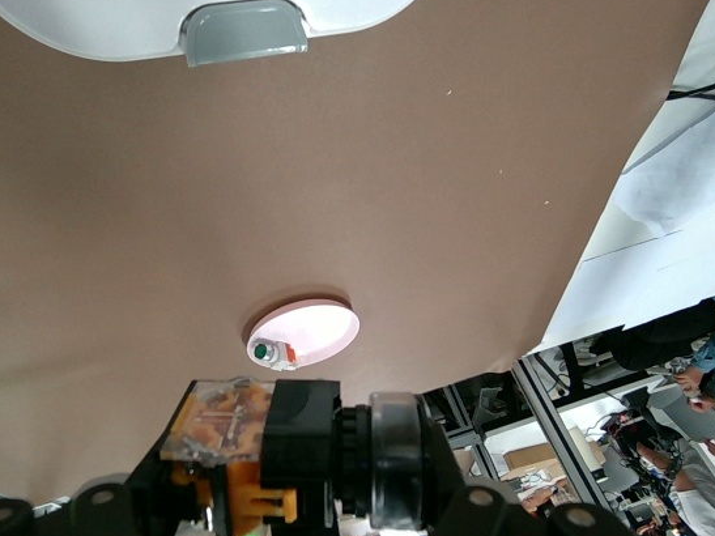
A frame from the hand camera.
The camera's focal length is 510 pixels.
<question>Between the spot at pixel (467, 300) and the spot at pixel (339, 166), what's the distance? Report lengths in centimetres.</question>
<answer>about 43.5 centimetres</answer>
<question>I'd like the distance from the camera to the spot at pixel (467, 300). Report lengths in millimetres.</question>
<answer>about 903 millimetres</answer>
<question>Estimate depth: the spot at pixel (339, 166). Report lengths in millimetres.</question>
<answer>about 564 millimetres</answer>
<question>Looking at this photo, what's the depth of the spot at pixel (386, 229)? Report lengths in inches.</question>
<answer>about 26.7 inches</answer>
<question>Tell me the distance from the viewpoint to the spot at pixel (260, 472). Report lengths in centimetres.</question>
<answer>about 11.7 centimetres</answer>
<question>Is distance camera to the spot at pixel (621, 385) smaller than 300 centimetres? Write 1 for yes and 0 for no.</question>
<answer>1</answer>
